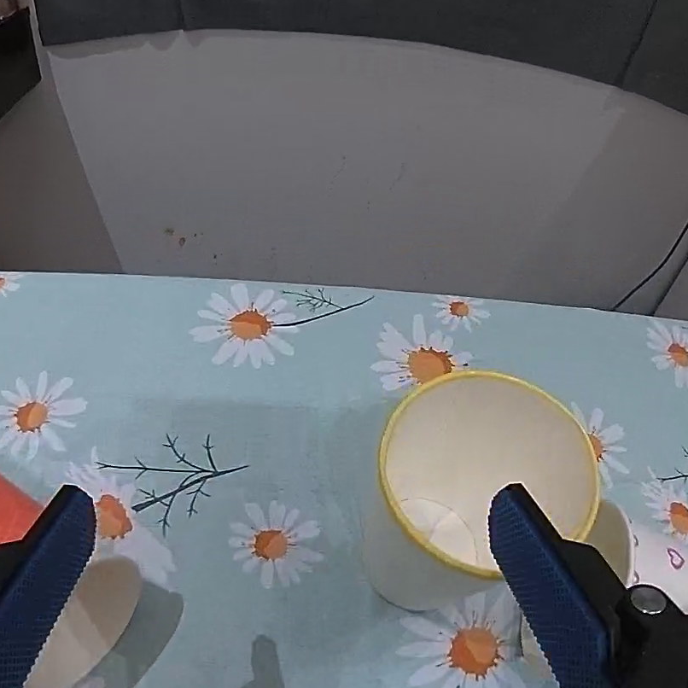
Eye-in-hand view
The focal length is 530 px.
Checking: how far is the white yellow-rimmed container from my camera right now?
~0.187 m

